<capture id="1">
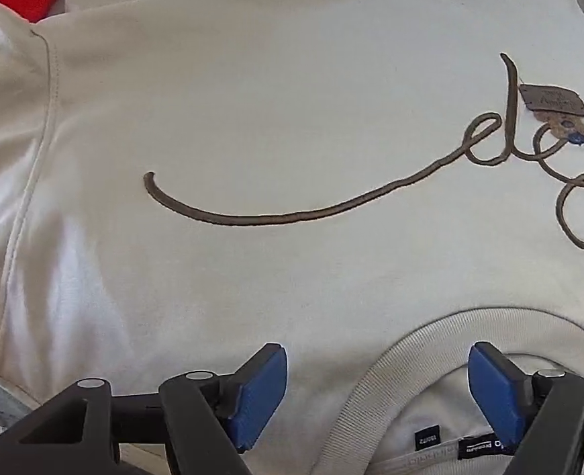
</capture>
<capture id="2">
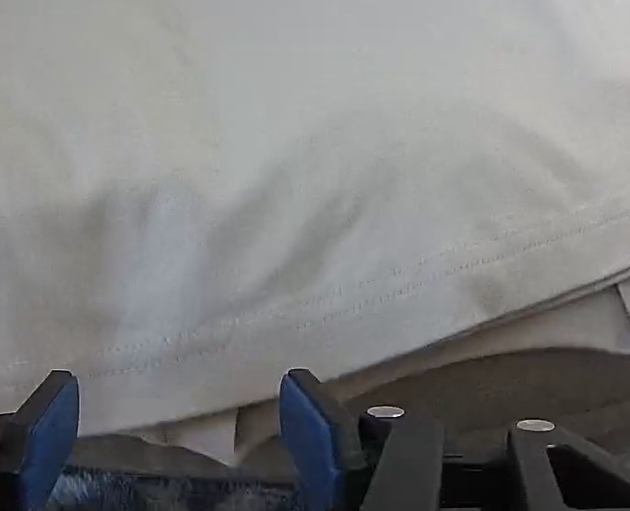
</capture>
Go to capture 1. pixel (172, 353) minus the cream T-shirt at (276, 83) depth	-7.8 centimeters
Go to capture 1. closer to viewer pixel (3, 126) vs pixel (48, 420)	pixel (48, 420)
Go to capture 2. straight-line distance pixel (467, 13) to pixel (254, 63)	9.8 centimeters
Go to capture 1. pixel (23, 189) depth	17.7 centimeters
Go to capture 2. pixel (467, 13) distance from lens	26.0 centimeters
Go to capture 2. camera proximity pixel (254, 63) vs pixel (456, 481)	pixel (456, 481)
